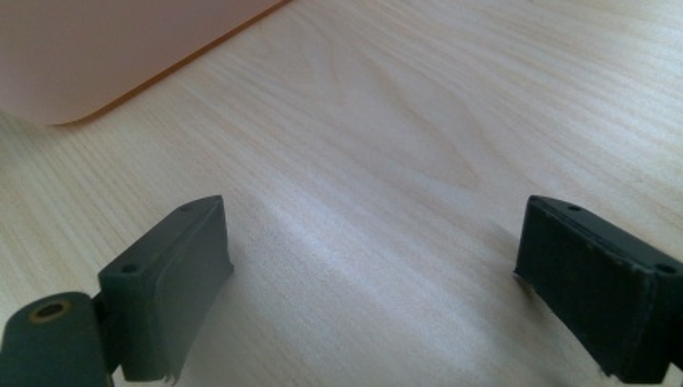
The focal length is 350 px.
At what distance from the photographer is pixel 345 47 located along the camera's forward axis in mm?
188

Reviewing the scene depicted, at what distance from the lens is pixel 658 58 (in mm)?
167

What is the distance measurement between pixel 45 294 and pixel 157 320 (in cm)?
10.7

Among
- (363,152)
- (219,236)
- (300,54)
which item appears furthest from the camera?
(300,54)

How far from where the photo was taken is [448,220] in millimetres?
134

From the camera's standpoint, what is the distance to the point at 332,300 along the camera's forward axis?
0.123 m

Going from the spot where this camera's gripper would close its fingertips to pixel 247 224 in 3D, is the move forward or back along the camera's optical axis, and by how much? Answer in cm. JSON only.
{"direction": "forward", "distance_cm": 2.8}

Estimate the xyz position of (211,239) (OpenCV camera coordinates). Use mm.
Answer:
(-33, 12, 89)

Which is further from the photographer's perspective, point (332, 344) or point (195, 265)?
point (332, 344)

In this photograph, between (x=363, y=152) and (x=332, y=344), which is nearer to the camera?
(x=332, y=344)

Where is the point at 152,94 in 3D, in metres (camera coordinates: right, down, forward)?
(-0.099, -0.052, 0.183)

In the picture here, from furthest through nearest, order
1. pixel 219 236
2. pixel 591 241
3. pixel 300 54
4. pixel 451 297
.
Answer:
1. pixel 300 54
2. pixel 451 297
3. pixel 219 236
4. pixel 591 241

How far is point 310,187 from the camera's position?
0.480ft

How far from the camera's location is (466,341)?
0.371ft

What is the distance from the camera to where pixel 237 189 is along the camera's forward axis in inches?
5.85

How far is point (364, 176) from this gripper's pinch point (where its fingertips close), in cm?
3.7

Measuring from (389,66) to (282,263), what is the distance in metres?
0.112

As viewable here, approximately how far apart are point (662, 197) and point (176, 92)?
22.0 centimetres

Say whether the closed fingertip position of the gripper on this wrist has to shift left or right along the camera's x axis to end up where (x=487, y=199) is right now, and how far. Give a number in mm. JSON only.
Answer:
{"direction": "right", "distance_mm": 49}

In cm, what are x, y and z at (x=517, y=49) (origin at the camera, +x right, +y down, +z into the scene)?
(9.1, -7.4, 17.8)

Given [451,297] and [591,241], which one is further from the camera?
[451,297]

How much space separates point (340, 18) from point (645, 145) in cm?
16.0

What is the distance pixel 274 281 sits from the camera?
128 mm

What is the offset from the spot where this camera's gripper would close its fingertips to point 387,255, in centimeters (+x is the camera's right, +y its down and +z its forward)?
(0.8, 1.6, 1.7)

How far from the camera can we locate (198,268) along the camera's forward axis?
82 mm

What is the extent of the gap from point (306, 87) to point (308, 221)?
0.242ft

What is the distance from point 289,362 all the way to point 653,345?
0.093m
